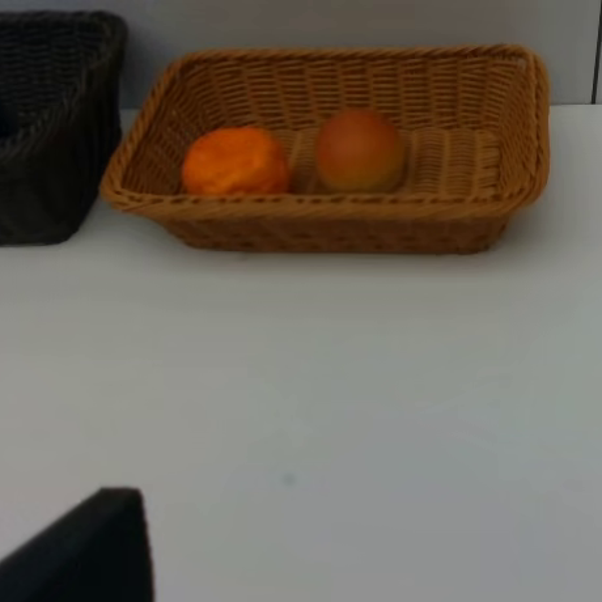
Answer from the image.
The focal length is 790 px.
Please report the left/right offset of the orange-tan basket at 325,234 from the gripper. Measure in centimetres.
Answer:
6.3cm left
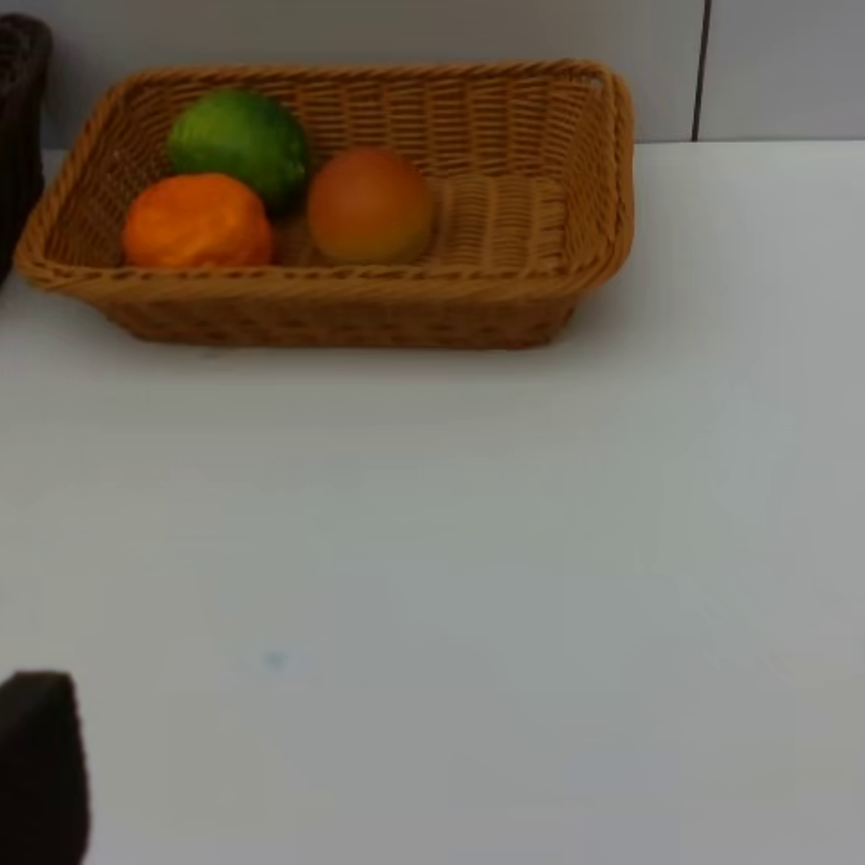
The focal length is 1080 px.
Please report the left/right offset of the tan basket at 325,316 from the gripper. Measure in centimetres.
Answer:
6.2cm left
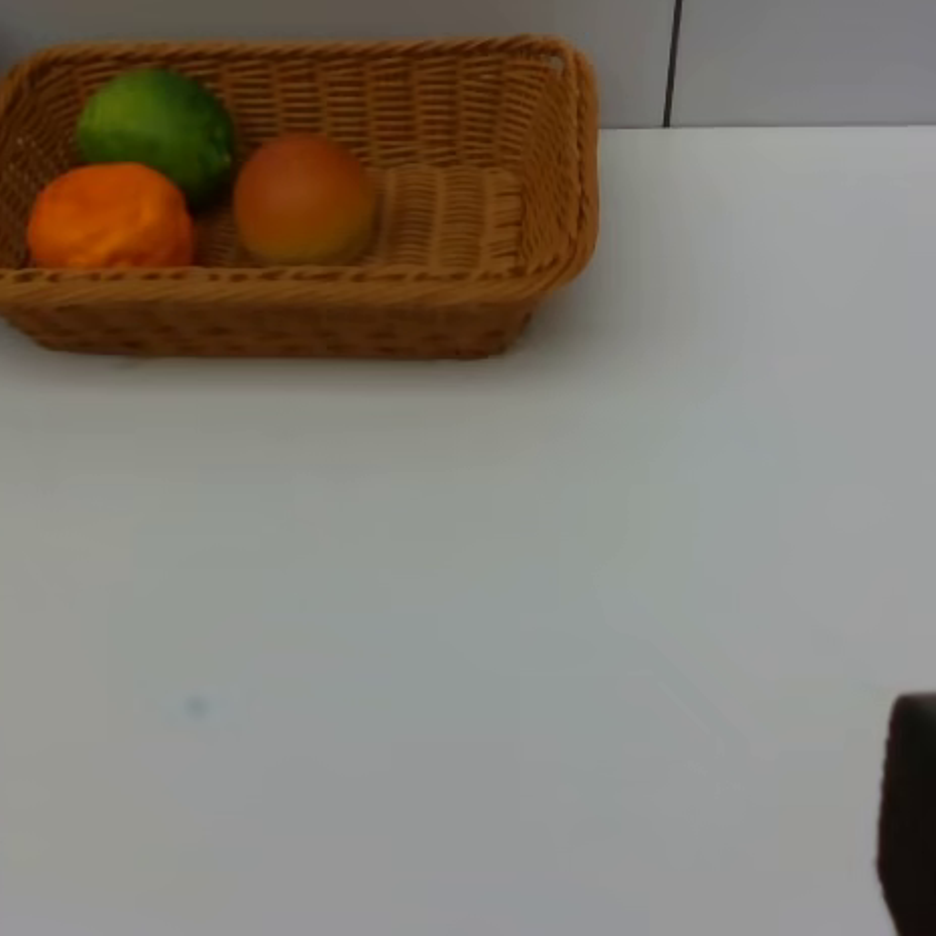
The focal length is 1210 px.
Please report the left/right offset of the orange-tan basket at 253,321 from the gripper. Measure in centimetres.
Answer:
6.2cm left
